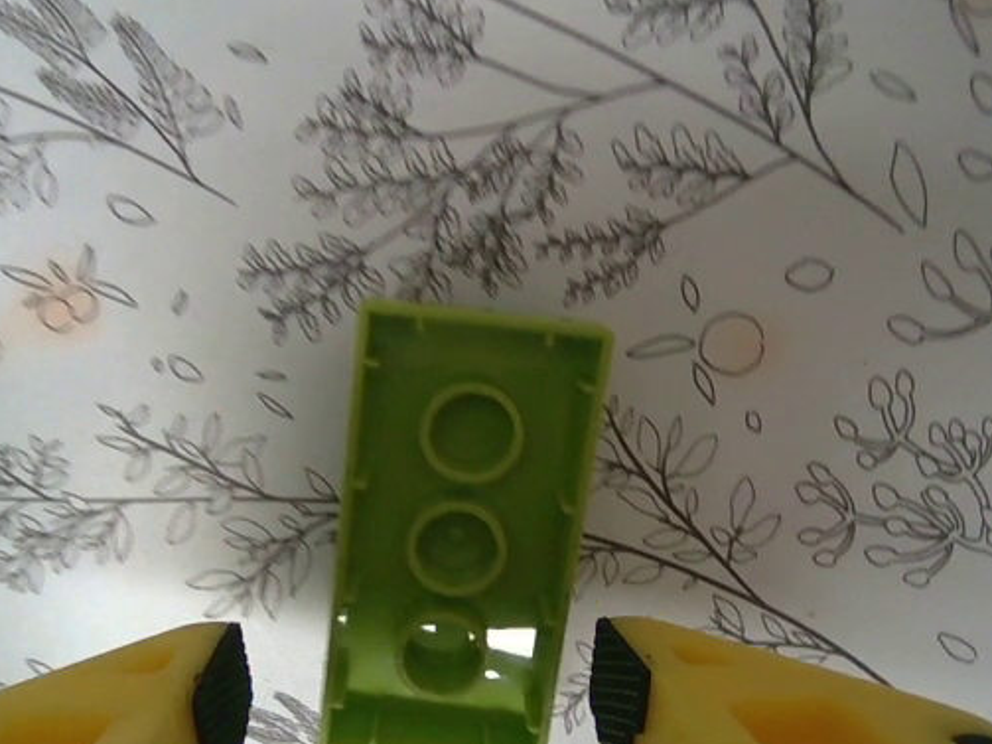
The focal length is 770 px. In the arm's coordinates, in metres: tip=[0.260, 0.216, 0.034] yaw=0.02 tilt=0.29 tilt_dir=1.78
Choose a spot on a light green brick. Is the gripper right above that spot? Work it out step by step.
Light green brick: pixel (458, 531)
Where the gripper would land: (422, 645)
Error right in the picture ≈ 0.004 m
Error up in the picture ≈ 0.015 m
Picture right, in the arm's axes = (cos(yaw), sin(yaw)) = (cos(0.02), sin(0.02)) = (1.000, 0.020)
Picture up, in the arm's axes = (-sin(yaw), cos(yaw)) = (-0.020, 1.000)
Move = error right * picture right + error up * picture up = 0.004 * (1.000, 0.020) + 0.015 * (-0.020, 1.000) = (0.004, 0.015) m
Goal = tip + move = (0.260, 0.216) + (0.004, 0.015) = (0.264, 0.231) m
Distance to move = sqrt(0.004^2 + 0.015^2) = 0.016 m
Lined up (within 0.02 m)? 0.016 < 0.02, so yes
